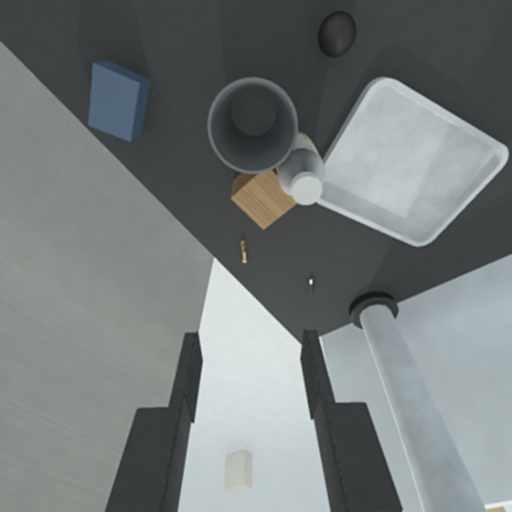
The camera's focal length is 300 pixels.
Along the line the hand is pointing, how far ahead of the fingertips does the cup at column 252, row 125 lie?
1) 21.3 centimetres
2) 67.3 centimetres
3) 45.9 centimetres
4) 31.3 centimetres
4
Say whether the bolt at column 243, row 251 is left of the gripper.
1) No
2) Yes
2
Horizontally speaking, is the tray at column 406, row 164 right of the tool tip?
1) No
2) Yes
2
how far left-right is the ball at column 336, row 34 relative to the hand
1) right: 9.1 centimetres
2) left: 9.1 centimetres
1
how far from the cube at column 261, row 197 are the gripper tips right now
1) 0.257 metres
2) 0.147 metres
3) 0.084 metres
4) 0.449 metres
1
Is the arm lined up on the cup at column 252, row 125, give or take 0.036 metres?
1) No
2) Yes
1
